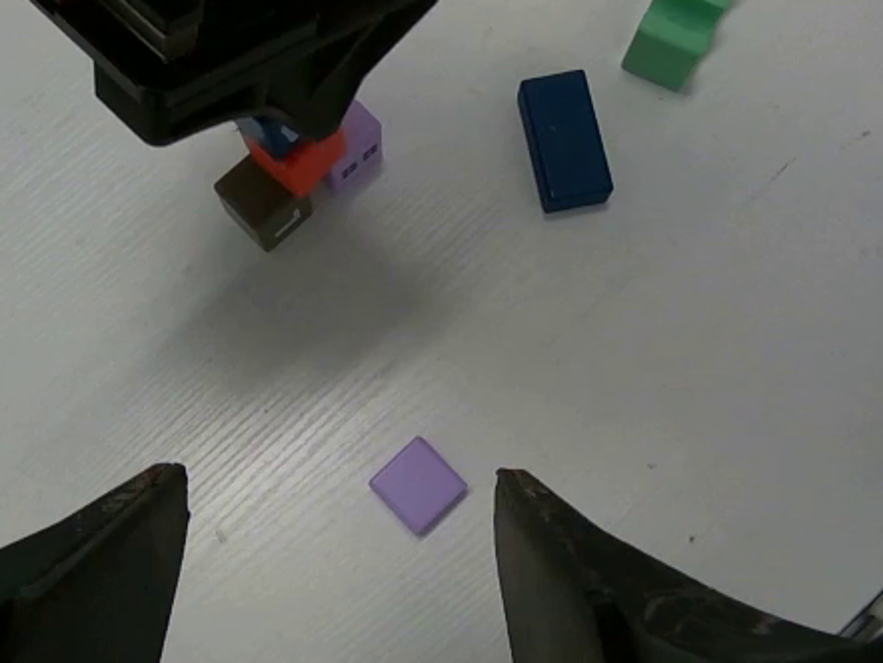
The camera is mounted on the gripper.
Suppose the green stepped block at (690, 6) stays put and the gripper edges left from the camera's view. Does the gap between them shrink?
no
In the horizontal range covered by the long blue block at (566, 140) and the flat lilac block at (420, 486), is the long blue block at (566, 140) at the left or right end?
right
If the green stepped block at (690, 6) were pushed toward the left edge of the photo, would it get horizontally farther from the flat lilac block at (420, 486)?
no
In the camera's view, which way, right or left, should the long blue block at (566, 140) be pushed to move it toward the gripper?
left
